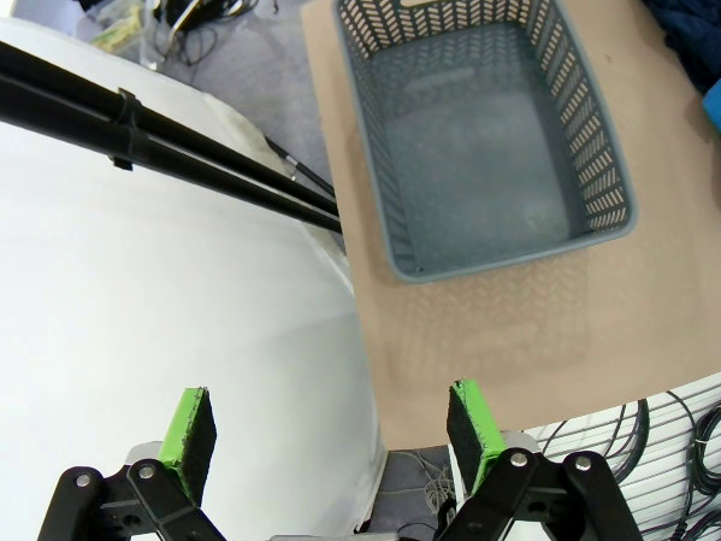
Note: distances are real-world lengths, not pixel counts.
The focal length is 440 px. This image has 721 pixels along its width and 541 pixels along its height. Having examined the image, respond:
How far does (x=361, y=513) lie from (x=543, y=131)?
3.822 feet

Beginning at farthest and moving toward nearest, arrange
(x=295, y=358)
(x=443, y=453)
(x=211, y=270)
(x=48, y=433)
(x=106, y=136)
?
(x=443, y=453)
(x=295, y=358)
(x=211, y=270)
(x=48, y=433)
(x=106, y=136)

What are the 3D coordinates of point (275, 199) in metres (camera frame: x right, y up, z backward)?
(-0.116, 0.097, -0.582)

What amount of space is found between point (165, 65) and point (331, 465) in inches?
67.95

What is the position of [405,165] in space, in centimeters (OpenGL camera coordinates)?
(5.1, 12.0, -48.8)

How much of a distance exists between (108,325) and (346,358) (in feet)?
2.311

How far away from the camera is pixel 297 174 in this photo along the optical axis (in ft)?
4.846

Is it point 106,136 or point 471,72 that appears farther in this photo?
point 471,72

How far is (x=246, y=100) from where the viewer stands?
1.545m

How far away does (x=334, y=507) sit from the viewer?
93.8 centimetres

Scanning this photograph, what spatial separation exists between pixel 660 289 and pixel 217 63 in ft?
5.676

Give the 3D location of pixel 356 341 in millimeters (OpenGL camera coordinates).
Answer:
(-10, -203, -1235)

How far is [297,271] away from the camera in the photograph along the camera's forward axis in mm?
1132

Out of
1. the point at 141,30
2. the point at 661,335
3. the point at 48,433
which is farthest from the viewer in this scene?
the point at 141,30

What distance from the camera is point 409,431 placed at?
1.596 feet

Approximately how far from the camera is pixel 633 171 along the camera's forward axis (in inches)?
16.96

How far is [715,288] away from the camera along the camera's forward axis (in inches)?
15.81

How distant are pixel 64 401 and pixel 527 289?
53.1cm

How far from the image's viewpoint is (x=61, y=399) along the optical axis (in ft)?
1.268

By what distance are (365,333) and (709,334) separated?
0.427 meters

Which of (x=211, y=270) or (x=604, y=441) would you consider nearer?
(x=604, y=441)

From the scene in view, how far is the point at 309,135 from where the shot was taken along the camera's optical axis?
1.475 m

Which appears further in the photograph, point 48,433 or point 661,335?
point 661,335
